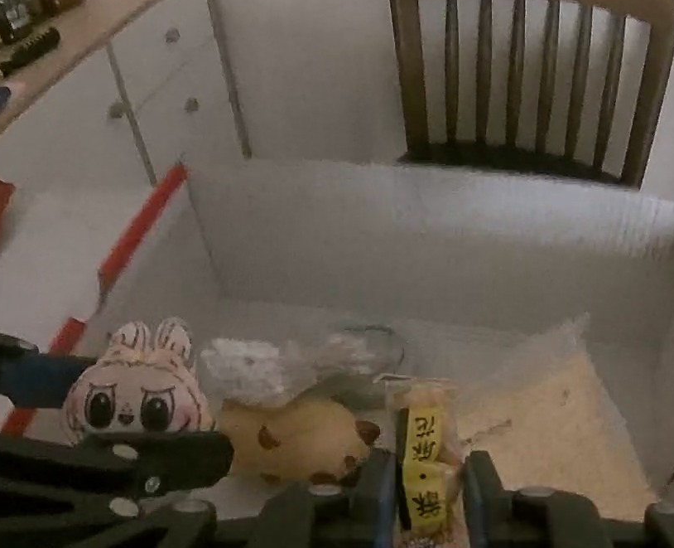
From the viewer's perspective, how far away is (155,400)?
0.190 metres

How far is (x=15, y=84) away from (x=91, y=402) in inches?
27.24

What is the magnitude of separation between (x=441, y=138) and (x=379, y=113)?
132mm

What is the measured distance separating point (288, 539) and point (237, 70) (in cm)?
118.0

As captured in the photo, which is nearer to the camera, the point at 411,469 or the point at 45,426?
the point at 411,469

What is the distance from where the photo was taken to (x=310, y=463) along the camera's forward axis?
269 mm

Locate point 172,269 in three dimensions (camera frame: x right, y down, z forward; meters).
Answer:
(-0.091, -0.004, 0.333)

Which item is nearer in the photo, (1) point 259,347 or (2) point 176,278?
(1) point 259,347

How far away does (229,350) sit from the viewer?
27.5 centimetres

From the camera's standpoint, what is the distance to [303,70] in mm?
1119

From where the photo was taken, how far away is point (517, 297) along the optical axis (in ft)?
1.070

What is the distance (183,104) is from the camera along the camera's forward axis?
3.344 feet

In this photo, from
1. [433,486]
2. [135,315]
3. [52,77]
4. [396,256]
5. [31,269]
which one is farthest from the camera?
[52,77]

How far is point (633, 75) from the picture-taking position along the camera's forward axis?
2.803 feet

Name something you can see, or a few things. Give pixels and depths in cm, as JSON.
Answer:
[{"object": "white box", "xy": [446, 244], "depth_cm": 31.5}, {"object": "yellow plush", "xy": [297, 434], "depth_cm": 27.3}, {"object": "tan bag", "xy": [554, 409], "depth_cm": 22.7}, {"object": "thin yellow snack packet", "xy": [423, 476], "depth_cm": 13.0}]

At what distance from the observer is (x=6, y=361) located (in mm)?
180

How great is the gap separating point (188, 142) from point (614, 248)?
35.33 inches

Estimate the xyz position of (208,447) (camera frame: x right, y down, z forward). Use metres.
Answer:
(-0.039, 0.050, 0.176)
